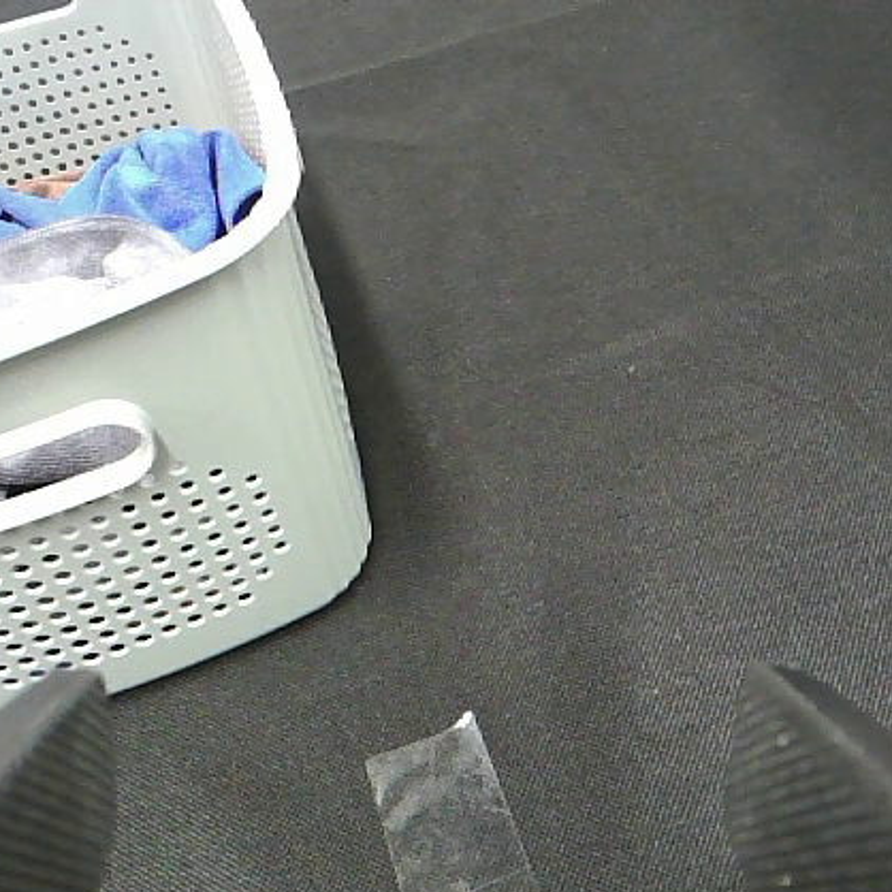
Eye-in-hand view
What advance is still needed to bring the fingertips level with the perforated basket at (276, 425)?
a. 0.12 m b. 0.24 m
b.
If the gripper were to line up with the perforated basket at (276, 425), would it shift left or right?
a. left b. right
a.
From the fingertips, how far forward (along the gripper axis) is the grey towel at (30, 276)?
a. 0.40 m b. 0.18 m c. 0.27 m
a.
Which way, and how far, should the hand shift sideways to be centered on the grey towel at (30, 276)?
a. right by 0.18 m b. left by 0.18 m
b.
